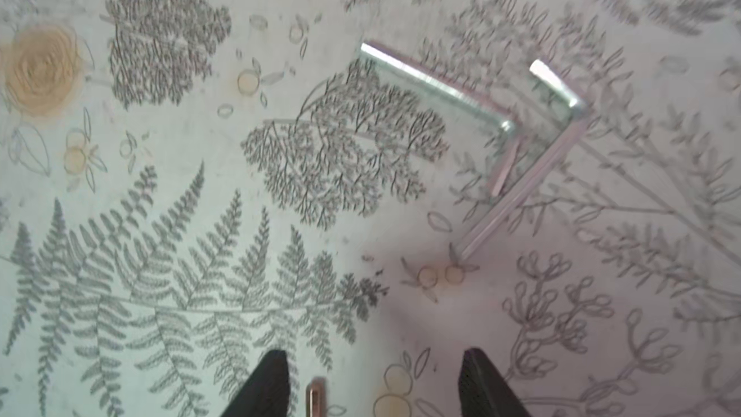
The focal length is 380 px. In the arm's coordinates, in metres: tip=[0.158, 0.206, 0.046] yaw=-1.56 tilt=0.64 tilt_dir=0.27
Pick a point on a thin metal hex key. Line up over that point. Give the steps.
Thin metal hex key: at (525, 187)
Where the gripper would land: (389, 330)
Gap right in the picture ≈ 0.045 m
Gap up in the picture ≈ 0.045 m
Picture right, in the arm's axes = (cos(yaw), sin(yaw)) = (cos(-1.56), sin(-1.56)) = (0.011, -1.000)
Picture up, in the arm's axes = (-sin(yaw), cos(yaw)) = (1.000, 0.011)
Move = gap right · picture right + gap up · picture up = 0.045 · (0.011, -1.000) + 0.045 · (1.000, 0.011) = (0.045, -0.045) m
New position = tip + move = (0.158, 0.206) + (0.045, -0.045) = (0.203, 0.161) m
Length of the move = √(0.045² + (-0.045)²) = 0.064 m
Lined up before moving (within 0.02 m)? 0.064 ≥ 0.02, so no
